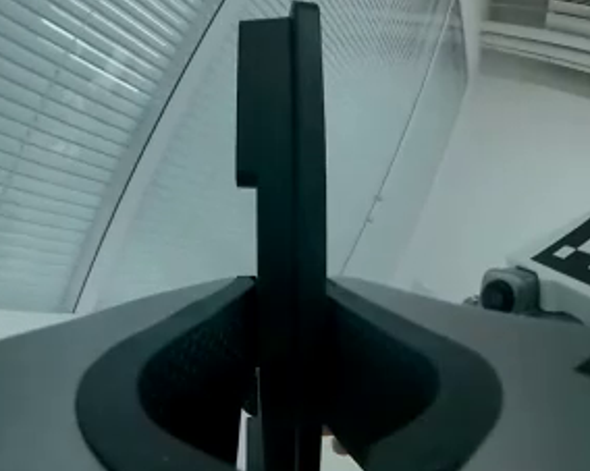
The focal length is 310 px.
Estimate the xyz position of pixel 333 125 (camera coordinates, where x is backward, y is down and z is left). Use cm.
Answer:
(-80.8, -29.2, -10.8)

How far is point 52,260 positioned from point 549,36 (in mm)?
2614

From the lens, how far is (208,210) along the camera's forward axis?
24.55 inches

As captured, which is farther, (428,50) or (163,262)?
(428,50)

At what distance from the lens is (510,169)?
194.7 cm

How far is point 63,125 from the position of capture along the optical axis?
0.333 meters

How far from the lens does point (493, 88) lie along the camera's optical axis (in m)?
1.991

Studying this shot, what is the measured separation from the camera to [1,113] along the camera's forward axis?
26.5cm

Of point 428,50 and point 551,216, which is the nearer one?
point 428,50

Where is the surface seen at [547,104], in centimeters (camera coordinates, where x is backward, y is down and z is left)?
(-184.7, -81.1, -189.5)

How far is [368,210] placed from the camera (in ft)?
4.189

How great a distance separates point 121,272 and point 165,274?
9.8 centimetres

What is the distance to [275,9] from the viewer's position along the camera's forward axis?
1.569ft

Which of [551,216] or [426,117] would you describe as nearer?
[426,117]

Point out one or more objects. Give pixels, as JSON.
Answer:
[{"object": "black telephone handset", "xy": [283, 200]}]

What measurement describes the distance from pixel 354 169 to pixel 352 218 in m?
0.225

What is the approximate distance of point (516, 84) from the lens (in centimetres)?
193.0

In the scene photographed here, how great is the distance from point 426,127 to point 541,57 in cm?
120.4
